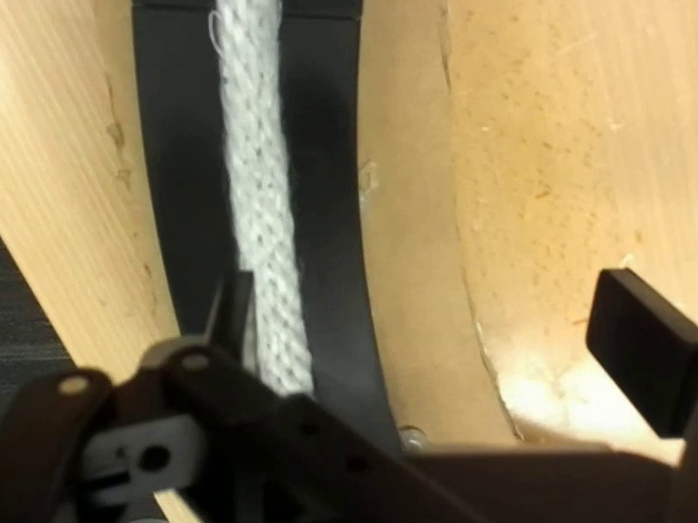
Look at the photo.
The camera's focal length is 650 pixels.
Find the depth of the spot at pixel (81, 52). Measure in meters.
0.233 m
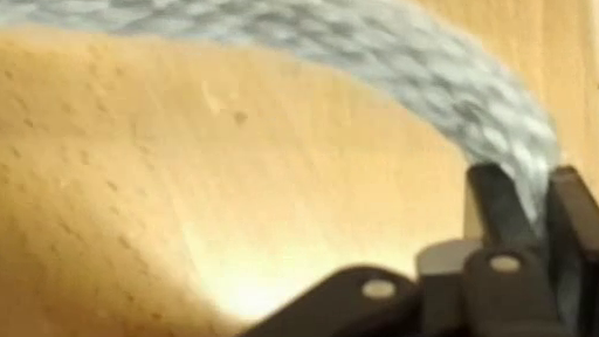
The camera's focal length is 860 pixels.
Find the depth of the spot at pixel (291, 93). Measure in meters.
0.236 m
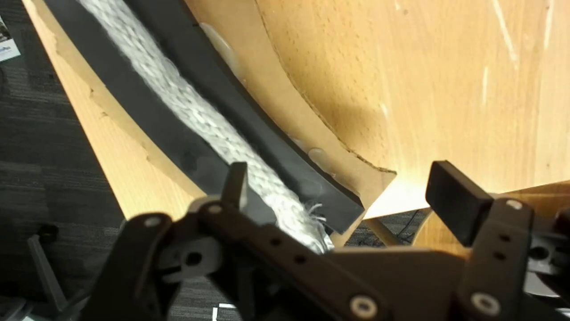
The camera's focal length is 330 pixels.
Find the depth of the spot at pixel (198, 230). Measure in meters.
0.111 m
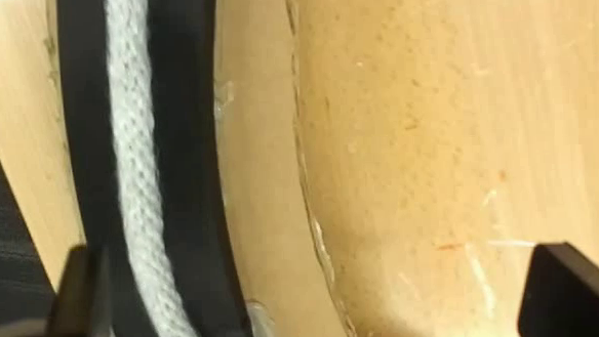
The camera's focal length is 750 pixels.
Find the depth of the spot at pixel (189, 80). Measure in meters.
0.307 m
